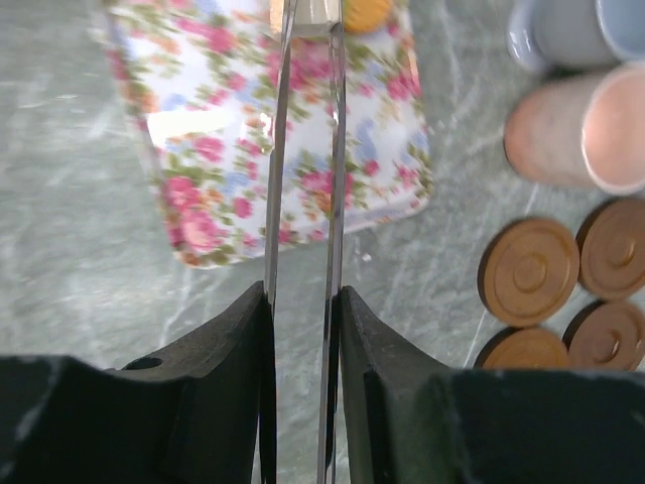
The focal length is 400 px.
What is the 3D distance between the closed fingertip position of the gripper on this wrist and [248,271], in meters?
0.182

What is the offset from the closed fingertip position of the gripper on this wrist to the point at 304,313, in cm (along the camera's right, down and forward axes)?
(-0.8, 4.2, 19.5)

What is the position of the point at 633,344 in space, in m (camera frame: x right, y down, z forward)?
(0.348, 0.111, 0.435)

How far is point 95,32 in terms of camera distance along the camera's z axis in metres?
0.263

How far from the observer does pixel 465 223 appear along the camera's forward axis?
36.3 centimetres

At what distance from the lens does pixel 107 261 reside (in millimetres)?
296

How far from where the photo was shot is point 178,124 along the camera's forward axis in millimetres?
285

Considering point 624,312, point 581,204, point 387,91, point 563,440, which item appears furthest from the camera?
point 624,312

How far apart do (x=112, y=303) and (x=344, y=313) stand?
251mm

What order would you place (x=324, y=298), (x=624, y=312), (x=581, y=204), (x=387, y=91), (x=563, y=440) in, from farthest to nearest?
(x=624, y=312)
(x=581, y=204)
(x=324, y=298)
(x=387, y=91)
(x=563, y=440)

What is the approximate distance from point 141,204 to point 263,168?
95 mm

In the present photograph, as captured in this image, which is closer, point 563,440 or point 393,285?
point 563,440

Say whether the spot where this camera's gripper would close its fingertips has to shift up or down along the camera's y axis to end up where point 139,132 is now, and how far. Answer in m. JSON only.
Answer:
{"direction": "up", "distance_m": 0.095}

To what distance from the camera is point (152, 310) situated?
312mm

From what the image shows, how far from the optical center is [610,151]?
320 mm

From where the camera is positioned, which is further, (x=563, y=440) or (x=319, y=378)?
(x=319, y=378)

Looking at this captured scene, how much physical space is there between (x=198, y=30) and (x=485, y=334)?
36.8cm

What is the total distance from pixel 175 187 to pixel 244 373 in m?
0.224

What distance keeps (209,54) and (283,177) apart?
0.102m

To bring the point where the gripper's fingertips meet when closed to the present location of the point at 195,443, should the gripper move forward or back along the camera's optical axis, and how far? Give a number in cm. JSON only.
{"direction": "back", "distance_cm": 8.4}

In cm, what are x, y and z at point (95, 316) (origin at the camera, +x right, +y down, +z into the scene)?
(-17.5, 5.5, 30.2)

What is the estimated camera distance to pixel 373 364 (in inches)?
2.96

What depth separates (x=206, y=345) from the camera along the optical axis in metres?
0.087

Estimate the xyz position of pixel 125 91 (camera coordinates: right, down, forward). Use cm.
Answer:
(-13.3, -10.4, 26.6)

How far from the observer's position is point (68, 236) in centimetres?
28.6

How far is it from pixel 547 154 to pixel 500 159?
5.8cm

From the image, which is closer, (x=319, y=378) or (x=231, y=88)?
(x=231, y=88)
